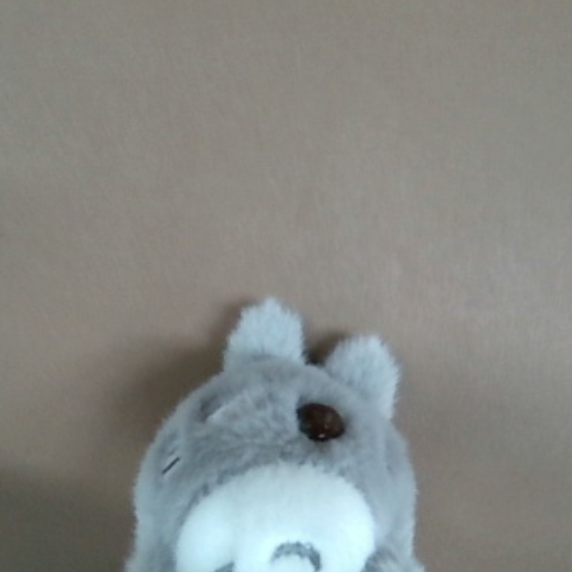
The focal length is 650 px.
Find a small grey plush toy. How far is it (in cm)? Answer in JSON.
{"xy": [275, 487], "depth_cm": 13.1}
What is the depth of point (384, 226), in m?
0.19
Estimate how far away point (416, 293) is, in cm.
19.4
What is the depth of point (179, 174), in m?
0.17
